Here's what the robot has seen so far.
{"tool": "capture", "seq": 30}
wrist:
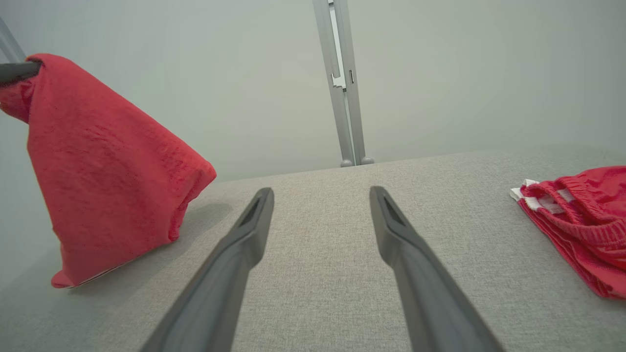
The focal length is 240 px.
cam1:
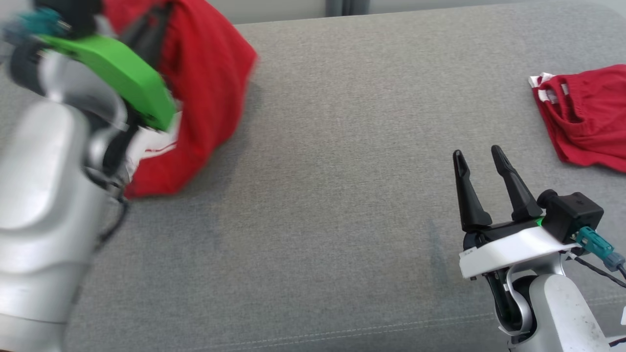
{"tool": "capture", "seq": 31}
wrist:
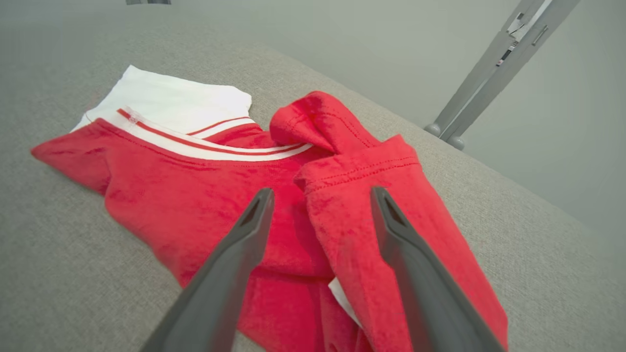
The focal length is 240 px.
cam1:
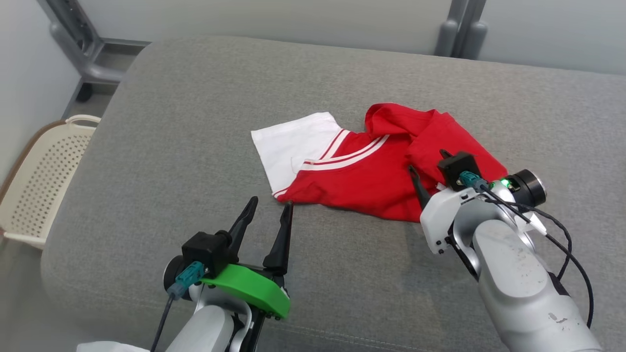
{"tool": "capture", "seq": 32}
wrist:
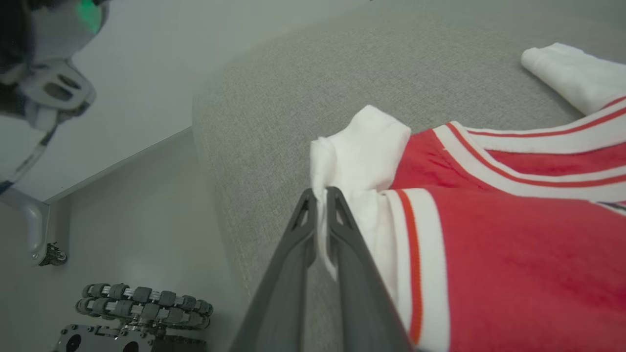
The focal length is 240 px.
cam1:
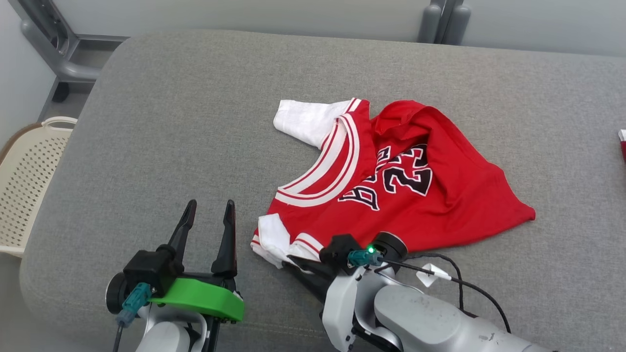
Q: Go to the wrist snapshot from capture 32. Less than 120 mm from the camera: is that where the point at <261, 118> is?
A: No
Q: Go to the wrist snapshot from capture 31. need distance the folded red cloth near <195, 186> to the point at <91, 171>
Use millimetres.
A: 72 mm
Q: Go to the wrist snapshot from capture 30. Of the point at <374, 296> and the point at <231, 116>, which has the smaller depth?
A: The point at <374, 296>
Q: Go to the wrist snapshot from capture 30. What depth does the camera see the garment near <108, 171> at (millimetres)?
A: 292 mm
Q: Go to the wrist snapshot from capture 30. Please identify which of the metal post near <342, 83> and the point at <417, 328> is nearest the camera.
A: The point at <417, 328>
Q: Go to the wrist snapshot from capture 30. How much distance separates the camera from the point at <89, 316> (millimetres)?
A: 282 mm
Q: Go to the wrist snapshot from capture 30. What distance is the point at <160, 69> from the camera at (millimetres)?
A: 714 mm
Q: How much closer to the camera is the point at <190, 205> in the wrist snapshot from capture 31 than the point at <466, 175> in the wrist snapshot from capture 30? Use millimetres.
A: 201 mm
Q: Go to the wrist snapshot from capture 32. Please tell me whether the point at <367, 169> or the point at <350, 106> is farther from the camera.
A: The point at <350, 106>
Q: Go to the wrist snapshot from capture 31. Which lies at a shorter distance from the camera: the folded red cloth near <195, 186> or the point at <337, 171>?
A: The point at <337, 171>
